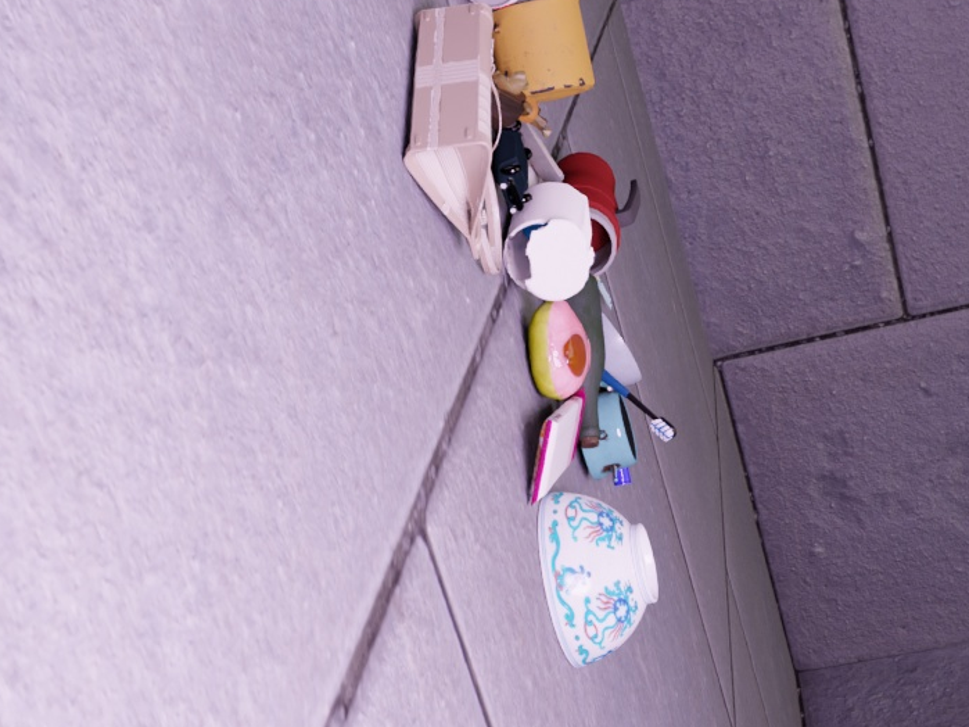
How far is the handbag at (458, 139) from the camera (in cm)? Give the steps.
Opposite edges: (476, 4), (485, 273)
Real size ≈ 21.3 cm
Size in the image = √((485 - 476)² + (273 - 4)²) = 269 px
Focal length ≈ 1270 px
Depth = focal length × real size / size in the image = 1270 × 21.3 / 269 = 100.6 cm
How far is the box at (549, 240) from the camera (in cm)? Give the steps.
Opposite edges: (549, 181), (549, 301)
Real size ≈ 10.8 cm
Size in the image = 301 - 181 = 120 px
Depth = focal length × real size / size in the image = 1270 × 10.8 / 120 = 114.3 cm
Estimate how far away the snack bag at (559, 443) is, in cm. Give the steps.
Opposite edges: (581, 396), (532, 503)
Real size ≈ 10.2 cm
Size in the image = √((581 - 532)² + (503 - 396)²) = 118 px
Depth = focal length × real size / size in the image = 1270 × 10.2 / 118 = 109.8 cm
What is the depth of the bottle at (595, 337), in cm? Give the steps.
Opposite edges: (588, 277), (596, 446)
Real size ≈ 16.5 cm
Size in the image = √((596 - 588)² + (446 - 277)²) = 169 px
Depth = focal length × real size / size in the image = 1270 × 16.5 / 169 = 124.0 cm
